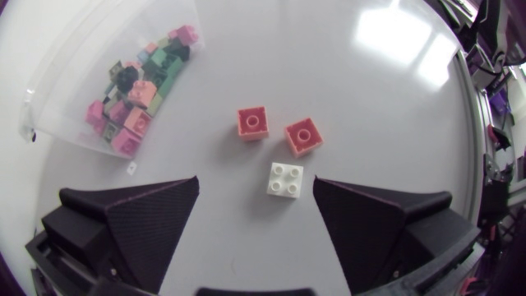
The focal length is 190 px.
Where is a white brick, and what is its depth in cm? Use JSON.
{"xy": [286, 178], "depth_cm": 17.5}
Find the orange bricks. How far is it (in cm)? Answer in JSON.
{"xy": [252, 123], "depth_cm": 20.7}
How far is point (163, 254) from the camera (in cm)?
6.3
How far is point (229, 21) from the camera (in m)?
0.31
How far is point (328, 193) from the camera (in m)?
0.09
